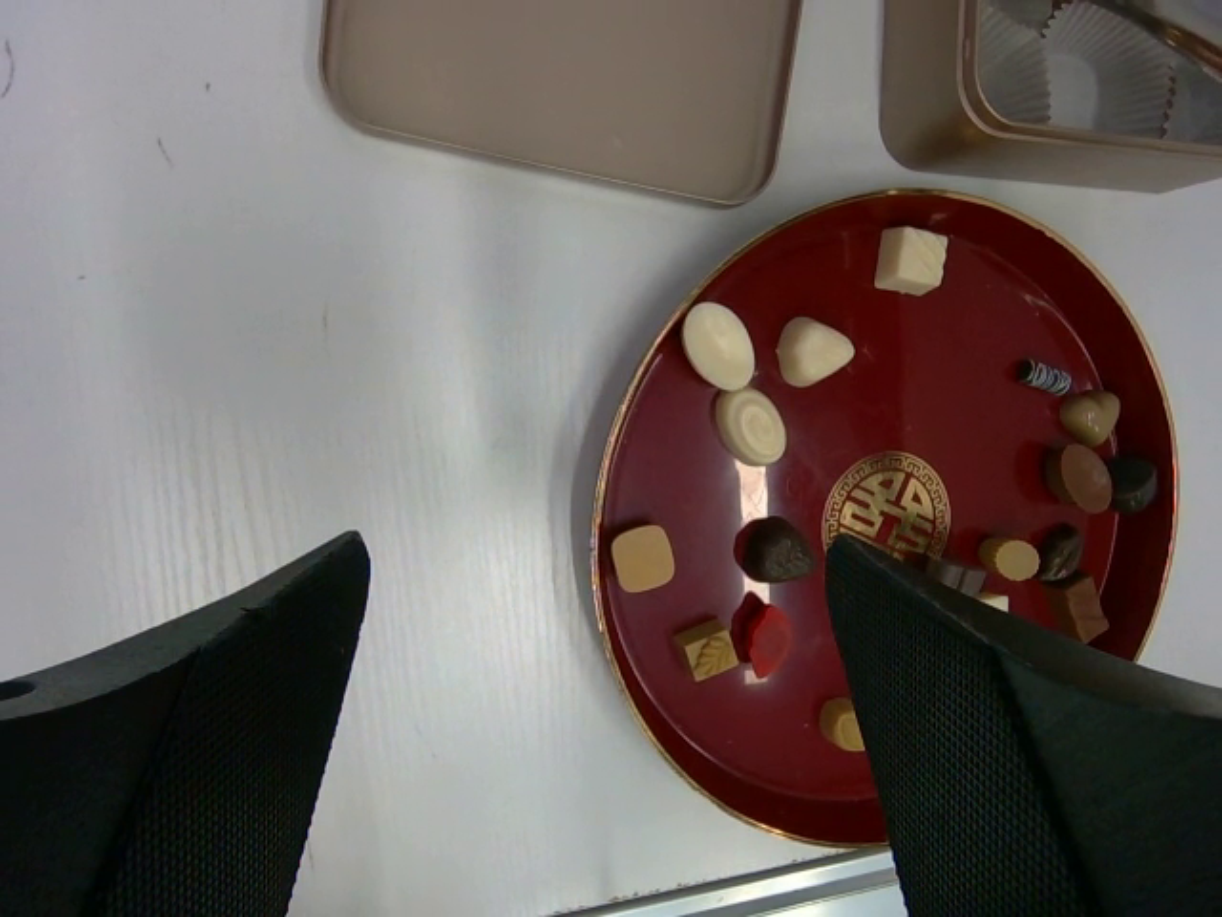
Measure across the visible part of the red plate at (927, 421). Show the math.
Actual span ≈ 29.3 cm
Opposite edges: (623, 684), (1127, 315)
Apparent span = sqrt((1127 - 623)^2 + (684 - 315)^2) = 625 px
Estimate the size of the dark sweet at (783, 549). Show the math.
Actual span ≈ 3.0 cm
Opposite edges: (743, 549), (810, 549)
Apparent span = 810 - 743 = 67 px
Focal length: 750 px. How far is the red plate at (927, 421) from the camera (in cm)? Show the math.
Depth = focal length * actual span / apparent span = 750 * 29.3 / 625 = 35.2 cm
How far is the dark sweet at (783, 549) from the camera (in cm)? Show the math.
Depth = focal length * actual span / apparent span = 750 * 3.0 / 67 = 33.6 cm
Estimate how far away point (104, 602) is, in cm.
28.2
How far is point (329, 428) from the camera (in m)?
0.30
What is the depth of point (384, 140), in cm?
29.0
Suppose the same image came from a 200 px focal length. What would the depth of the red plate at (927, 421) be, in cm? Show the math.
Depth = focal length * actual span / apparent span = 200 * 29.3 / 625 = 9.4 cm
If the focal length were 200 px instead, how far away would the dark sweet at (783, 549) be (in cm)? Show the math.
Depth = focal length * actual span / apparent span = 200 * 3.0 / 67 = 9.0 cm
